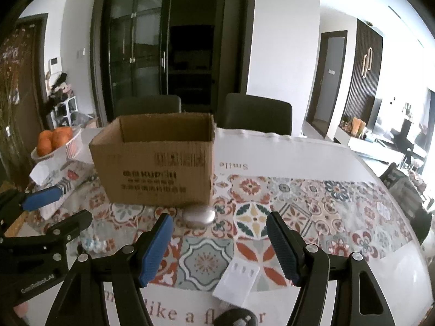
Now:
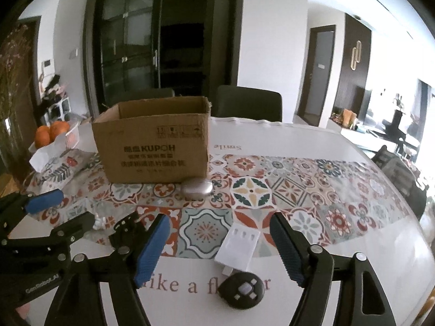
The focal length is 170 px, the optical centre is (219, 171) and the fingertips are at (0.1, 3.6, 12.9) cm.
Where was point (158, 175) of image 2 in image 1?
[160, 198]
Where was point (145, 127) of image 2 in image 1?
[145, 153]
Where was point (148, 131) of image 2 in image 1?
[147, 157]
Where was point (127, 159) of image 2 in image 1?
[127, 182]
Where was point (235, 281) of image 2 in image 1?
[230, 316]
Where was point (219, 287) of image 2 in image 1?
[215, 320]
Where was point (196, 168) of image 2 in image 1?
[198, 194]
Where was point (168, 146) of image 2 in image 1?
[169, 173]
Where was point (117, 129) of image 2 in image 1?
[115, 153]
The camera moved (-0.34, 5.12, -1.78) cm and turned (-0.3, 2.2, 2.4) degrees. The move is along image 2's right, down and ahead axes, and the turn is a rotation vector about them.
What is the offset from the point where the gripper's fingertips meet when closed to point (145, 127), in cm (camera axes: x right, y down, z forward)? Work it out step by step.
In image 1: (145, 153)
Lens distortion: too large to triangulate
Depth ≈ 26.6 cm
Right of the camera ≈ -12.7 cm
Down from the camera ≈ -7.5 cm
From the fingertips = (right, down, depth) - fingertips = (-12.7, -7.5, 26.6) - (0.1, 3.6, 12.9) = (-12.8, -11.1, 13.7) cm
Would closing now pinch that exact spot? no
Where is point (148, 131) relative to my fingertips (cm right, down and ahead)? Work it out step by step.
In image 1: (147, 157)
Lens distortion: too large to triangulate
Depth ≈ 27.1 cm
Right of the camera ≈ -12.4 cm
Down from the camera ≈ -7.0 cm
From the fingertips = (right, down, depth) - fingertips = (-12.4, -7.0, 27.1) - (0.1, 3.6, 12.9) = (-12.5, -10.6, 14.2) cm
Would closing now pinch that exact spot? no
